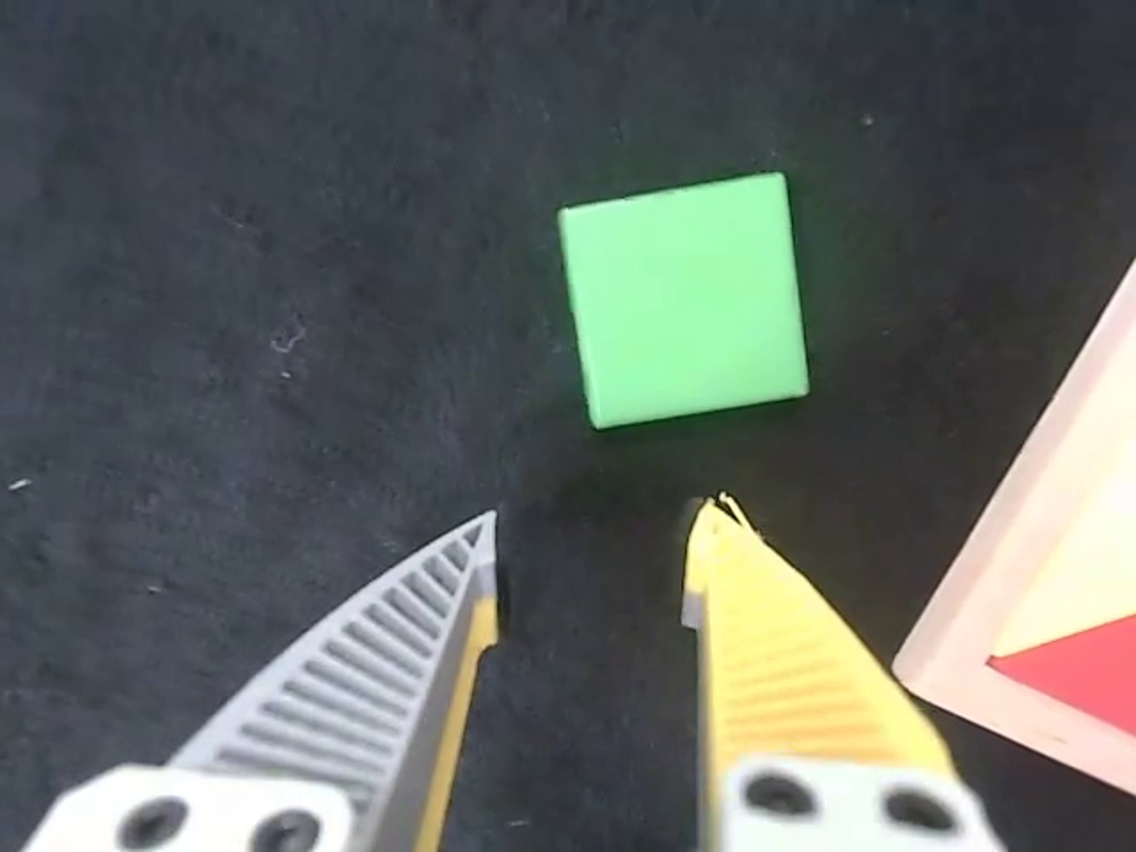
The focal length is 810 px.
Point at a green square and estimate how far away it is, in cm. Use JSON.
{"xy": [680, 274], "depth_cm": 12.5}
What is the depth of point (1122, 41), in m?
0.128
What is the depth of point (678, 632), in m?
0.147
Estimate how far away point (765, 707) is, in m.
0.089
